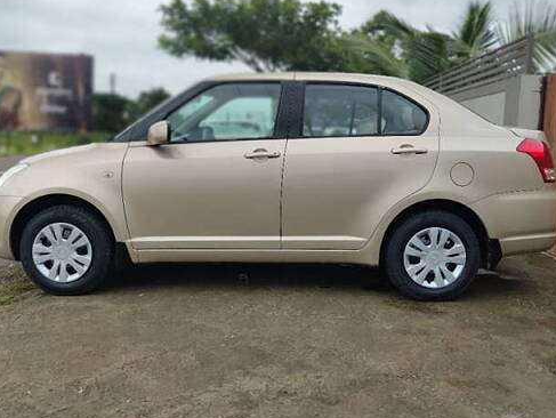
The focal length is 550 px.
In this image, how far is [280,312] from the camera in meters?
3.76

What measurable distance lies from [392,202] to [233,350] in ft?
5.10

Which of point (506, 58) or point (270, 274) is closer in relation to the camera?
point (270, 274)

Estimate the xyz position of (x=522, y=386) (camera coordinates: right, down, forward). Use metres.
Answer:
(1.21, 0.88, 2.79)

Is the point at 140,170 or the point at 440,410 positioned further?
the point at 140,170

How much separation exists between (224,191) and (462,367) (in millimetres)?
1920

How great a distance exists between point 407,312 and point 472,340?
0.55 meters

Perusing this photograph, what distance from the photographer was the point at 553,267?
17.0ft

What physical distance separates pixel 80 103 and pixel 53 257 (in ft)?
155

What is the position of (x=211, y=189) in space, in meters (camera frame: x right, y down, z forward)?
(-0.47, -0.14, 3.93)

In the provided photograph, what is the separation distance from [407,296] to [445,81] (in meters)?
5.99

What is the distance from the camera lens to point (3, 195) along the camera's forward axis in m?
4.01

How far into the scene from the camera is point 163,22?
2489cm

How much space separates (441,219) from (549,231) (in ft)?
2.72

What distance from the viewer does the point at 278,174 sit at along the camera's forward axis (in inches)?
154

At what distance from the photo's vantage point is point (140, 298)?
4.01 metres

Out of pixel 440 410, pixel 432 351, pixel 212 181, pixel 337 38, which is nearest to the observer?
pixel 440 410

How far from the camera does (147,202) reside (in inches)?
156

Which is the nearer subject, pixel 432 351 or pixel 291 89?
pixel 432 351

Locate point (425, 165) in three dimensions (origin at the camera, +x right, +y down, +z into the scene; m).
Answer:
(1.04, -0.31, 3.93)

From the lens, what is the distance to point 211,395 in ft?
8.64

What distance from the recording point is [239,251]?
13.2ft

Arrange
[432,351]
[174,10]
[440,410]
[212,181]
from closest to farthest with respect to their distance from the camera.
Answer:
[440,410], [432,351], [212,181], [174,10]
